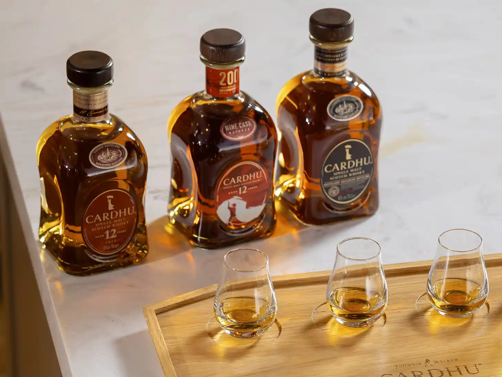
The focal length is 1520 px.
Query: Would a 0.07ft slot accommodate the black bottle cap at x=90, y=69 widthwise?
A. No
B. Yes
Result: A.
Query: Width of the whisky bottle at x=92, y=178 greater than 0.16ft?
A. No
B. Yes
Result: B.
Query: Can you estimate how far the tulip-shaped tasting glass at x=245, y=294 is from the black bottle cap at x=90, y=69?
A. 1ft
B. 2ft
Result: A.
